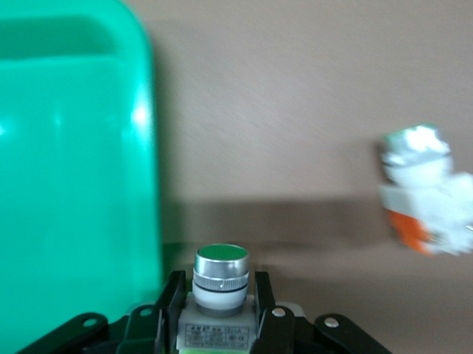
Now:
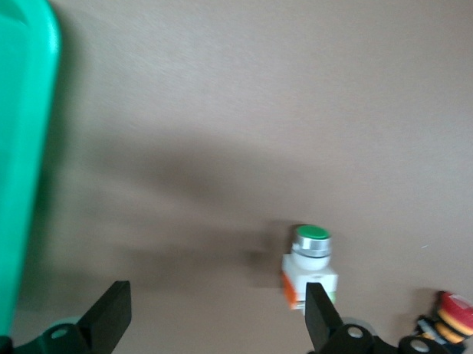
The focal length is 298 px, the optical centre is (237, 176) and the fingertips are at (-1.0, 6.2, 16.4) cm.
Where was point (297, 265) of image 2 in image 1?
[406, 184]
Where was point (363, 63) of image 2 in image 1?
out of view
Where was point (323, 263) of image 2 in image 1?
[446, 164]
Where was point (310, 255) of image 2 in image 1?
[417, 159]
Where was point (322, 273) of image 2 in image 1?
[450, 180]
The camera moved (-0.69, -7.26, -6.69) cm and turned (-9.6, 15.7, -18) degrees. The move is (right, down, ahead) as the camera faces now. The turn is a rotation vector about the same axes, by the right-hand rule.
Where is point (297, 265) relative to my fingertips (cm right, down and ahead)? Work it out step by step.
Match in image 1: (406, 184)
Lens distortion: small
With the camera's turn undone = (406, 184) rotated by (9.6, -15.7, 18) degrees = (309, 171)
Disparity in y = 171 − 265 = -94 px
Pixels from centre = 171 − 176 = -5 px
Depth = (focal length × move down − pixels from centre × move ahead) / disparity = (298 × (-7.26) − (-5) × (-6.69)) / (-94) = (-2163.48 − 33.45) / (-94) = -2196.93 / (-94) = 23.4 cm
Right of the camera = (x − centre x) × depth / focal length = (297 − 237) × 23.4 / 298 = 4.7 cm
Down from the camera = (y − centre y) × depth / focal length = (265 − 176) × 23.4 / 298 = 7.0 cm
From the fingertips = (right, down, depth) − fingertips = (4.7, 7.0, 23.4) − (-1.0, 6.2, 16.4) = (5.7, 0.8, 7.0) cm
Between the fingers? no
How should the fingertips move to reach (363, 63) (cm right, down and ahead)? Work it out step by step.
Match in image 1: out of view, so can't triangulate
Estimated depth ≈ 22.3 cm
Right of the camera ≈ 9.5 cm
Down from the camera ≈ -8.6 cm
From the fingertips = (right, down, depth) − fingertips = (9.5, -8.6, 22.3) − (-1.0, 6.2, 16.4) = (10.5, -14.8, 5.9) cm
Between the fingers? no
